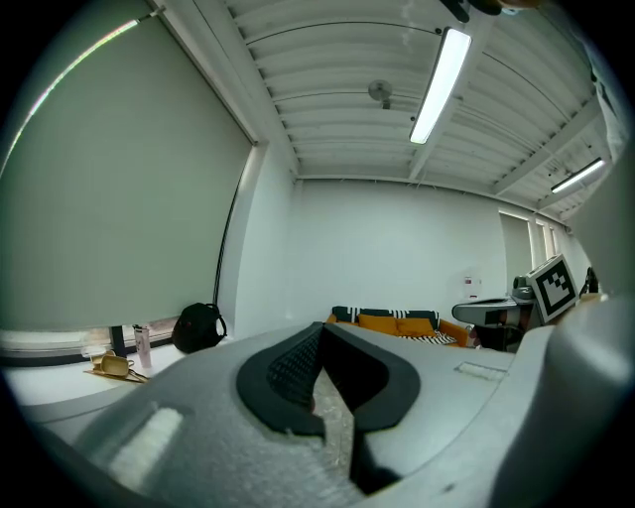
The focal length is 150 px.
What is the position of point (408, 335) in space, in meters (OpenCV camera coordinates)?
(1.074, 1.021, 1.538)

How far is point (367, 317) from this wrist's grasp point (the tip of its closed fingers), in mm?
2029

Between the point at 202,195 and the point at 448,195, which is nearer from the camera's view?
the point at 202,195

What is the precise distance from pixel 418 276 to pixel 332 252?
1346mm

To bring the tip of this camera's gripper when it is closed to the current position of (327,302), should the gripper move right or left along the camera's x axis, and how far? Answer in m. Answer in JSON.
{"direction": "right", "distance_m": 0.109}

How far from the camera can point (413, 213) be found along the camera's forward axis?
216.0 centimetres

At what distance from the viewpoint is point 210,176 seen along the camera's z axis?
1.07 m

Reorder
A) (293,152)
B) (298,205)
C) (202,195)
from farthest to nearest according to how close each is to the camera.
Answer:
(298,205), (293,152), (202,195)

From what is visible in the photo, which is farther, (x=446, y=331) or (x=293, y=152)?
(x=293, y=152)

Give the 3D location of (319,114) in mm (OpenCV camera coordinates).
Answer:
(0, -1633, 1410)

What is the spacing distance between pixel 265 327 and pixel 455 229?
10.752ft

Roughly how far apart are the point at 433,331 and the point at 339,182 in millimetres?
2653

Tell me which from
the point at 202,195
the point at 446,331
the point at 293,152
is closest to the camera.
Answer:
the point at 202,195

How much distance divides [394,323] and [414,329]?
0.27 meters

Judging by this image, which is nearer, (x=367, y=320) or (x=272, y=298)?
(x=367, y=320)

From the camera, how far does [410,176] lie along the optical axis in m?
2.02

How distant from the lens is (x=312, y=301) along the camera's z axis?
2188 mm

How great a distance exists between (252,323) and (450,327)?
2.44 meters

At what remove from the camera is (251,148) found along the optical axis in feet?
5.02

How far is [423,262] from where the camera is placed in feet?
6.63

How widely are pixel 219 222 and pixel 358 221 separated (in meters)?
1.87

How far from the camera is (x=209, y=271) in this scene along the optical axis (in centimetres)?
120.3

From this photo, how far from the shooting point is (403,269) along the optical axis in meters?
2.06

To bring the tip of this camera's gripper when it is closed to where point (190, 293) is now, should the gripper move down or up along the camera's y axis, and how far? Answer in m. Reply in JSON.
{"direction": "down", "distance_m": 0.282}

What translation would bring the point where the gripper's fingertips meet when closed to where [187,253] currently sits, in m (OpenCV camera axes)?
(-1.048, -0.043, 0.841)

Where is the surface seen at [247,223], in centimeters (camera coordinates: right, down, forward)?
(-70.7, -27.9, 137.1)

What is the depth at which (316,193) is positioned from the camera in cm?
247.4
